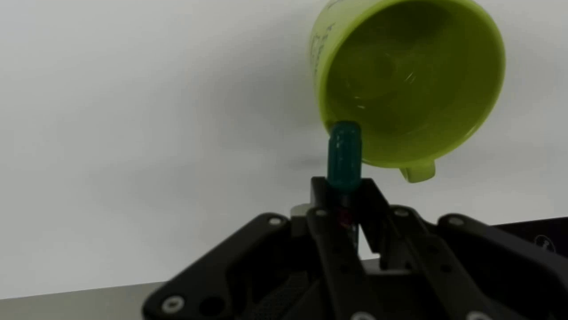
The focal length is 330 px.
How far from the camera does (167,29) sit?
9.15 inches

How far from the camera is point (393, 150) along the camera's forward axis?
0.199 meters

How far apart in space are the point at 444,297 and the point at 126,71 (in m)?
0.256

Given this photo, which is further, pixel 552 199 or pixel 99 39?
pixel 552 199

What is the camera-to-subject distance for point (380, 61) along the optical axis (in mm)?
228

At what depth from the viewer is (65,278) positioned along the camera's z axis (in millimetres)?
380

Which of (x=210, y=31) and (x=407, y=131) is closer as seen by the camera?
(x=407, y=131)

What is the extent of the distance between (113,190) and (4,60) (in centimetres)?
13.2

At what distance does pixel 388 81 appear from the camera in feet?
0.763

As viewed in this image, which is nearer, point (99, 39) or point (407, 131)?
point (407, 131)

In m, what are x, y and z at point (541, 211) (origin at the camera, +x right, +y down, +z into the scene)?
(0.252, 0.049, 0.321)

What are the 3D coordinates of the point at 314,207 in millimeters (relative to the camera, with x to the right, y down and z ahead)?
(12, 19, 133)

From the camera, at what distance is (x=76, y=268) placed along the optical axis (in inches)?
14.58

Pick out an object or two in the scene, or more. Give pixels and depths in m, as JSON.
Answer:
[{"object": "marker", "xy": [345, 151], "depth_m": 0.154}]

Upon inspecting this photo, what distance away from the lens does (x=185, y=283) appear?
9.0 cm

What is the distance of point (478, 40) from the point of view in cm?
15.7

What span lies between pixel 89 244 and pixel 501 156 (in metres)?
0.416

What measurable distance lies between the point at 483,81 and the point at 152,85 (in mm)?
224
